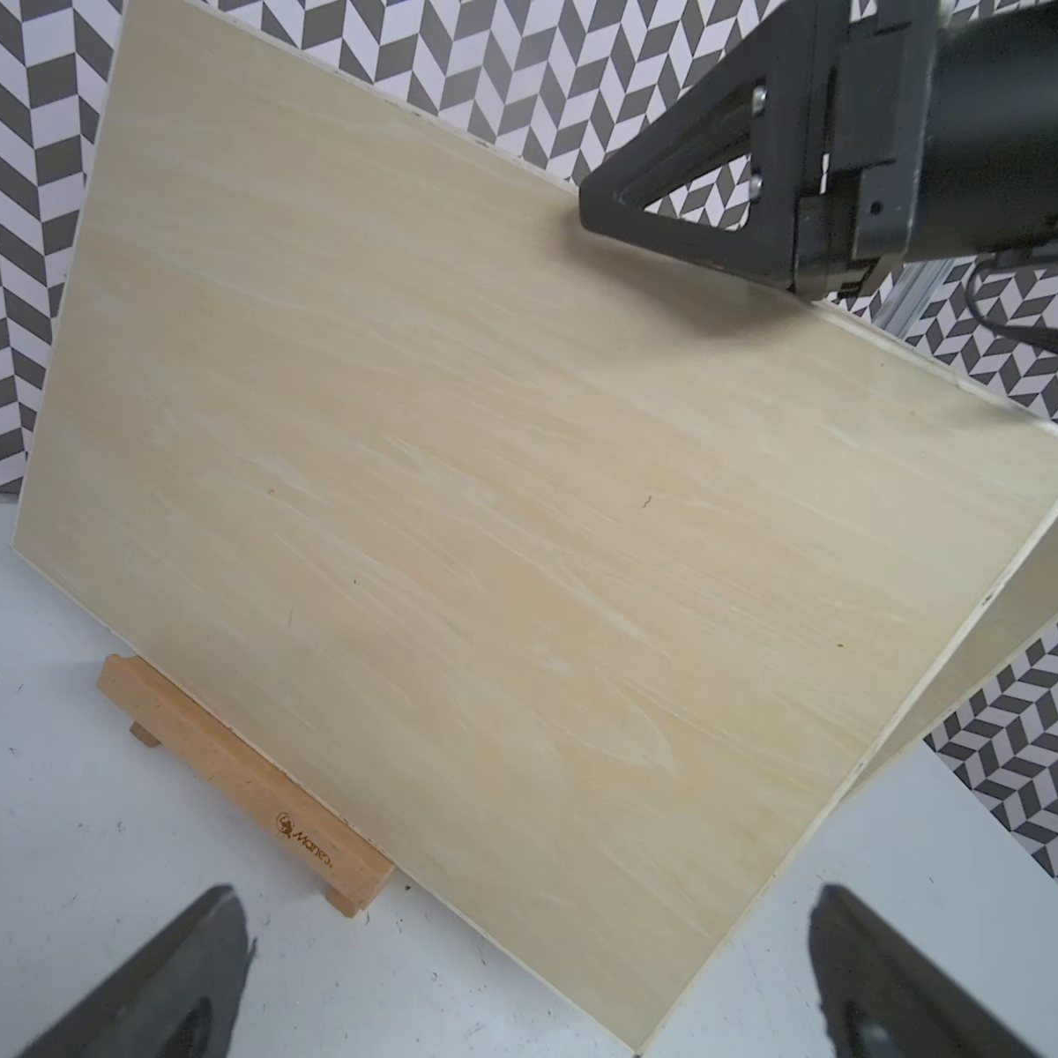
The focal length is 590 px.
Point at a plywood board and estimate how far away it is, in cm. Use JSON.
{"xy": [538, 519], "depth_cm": 23.2}
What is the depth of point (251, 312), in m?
0.265
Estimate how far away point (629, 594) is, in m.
0.223
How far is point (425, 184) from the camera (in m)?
0.228
